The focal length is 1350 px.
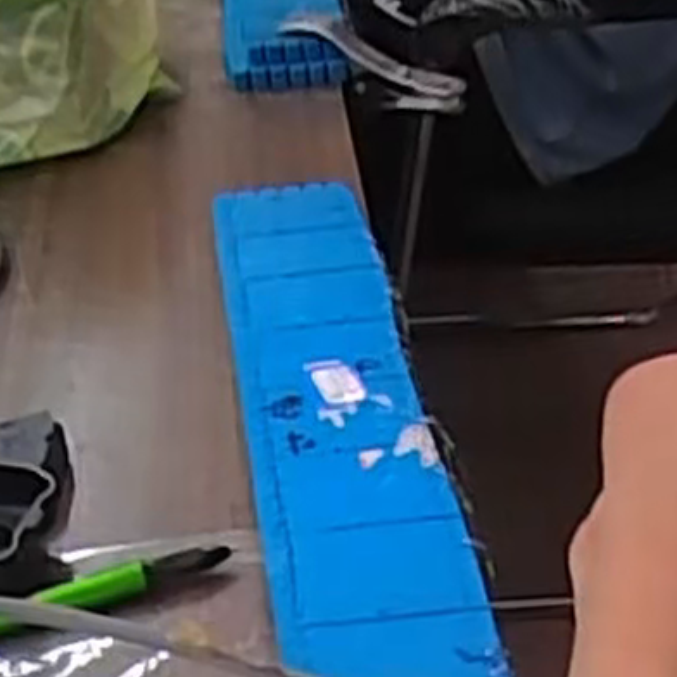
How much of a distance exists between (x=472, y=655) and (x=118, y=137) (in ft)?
1.444

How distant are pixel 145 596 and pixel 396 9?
2.433 ft

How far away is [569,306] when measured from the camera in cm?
168.7

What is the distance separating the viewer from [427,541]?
1.528 feet

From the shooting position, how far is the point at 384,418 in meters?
0.522

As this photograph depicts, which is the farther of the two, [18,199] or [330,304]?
[18,199]

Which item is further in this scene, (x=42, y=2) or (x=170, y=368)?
(x=42, y=2)

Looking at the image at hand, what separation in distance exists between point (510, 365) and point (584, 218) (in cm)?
53.5

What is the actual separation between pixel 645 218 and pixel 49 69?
0.593 m

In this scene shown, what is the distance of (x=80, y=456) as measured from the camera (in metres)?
0.533

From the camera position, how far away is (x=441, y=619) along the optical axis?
43.3 centimetres

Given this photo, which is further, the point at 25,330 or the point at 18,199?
the point at 18,199

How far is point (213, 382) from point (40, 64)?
9.58 inches

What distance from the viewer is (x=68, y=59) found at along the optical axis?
729 mm

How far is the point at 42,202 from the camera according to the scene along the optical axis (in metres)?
0.700

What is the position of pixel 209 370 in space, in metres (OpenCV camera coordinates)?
(-0.056, 0.014, 0.584)

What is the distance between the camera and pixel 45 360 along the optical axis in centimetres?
59.3

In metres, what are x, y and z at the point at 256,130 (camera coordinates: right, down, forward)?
(-0.049, -0.123, 0.814)

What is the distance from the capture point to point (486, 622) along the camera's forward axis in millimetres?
431

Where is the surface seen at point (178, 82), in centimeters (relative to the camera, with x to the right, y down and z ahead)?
(-9.3, -14.9, 80.1)

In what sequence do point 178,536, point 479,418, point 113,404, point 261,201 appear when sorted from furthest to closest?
point 479,418 → point 261,201 → point 113,404 → point 178,536

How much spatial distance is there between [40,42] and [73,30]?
19 millimetres

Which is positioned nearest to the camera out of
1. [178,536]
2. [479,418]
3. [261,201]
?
[178,536]
